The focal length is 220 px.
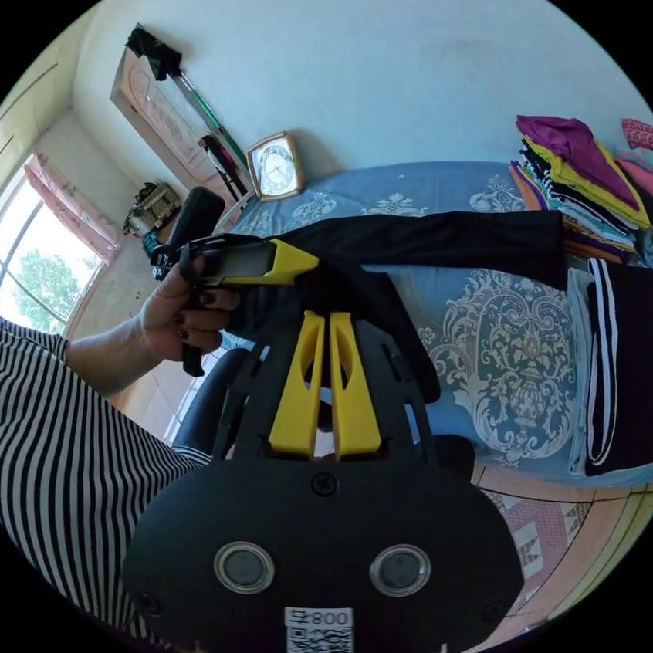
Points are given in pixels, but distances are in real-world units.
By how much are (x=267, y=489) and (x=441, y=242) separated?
26.59 inches

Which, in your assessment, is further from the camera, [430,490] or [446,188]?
[446,188]

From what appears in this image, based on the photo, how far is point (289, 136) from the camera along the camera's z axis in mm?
946

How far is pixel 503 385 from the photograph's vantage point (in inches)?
13.08

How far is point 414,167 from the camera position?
811 millimetres

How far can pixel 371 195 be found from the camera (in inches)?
32.61

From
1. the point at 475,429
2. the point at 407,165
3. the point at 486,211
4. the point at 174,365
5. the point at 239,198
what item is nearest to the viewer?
the point at 475,429

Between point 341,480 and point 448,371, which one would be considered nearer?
point 341,480

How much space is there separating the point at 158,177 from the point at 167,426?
2.688 meters

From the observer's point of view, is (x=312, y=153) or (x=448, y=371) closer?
(x=448, y=371)

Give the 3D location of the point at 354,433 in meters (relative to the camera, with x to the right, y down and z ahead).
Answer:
(0.009, 0.034, 0.064)

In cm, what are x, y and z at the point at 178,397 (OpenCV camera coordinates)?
(-143.9, 69.7, 177.3)

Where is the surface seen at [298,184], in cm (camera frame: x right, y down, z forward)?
(-17.0, -84.2, 112.4)

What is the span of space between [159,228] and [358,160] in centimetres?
262.5

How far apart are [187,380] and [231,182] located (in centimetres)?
180.5

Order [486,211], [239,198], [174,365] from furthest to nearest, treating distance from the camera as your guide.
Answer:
[174,365]
[239,198]
[486,211]

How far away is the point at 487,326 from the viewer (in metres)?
0.399

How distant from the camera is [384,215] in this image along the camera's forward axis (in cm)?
71.2

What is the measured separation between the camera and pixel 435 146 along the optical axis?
2.379 feet

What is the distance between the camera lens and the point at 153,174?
160.4cm

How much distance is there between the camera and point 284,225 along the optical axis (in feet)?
3.385

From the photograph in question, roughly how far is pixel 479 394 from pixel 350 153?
126.5cm

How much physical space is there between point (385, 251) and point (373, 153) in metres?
0.744
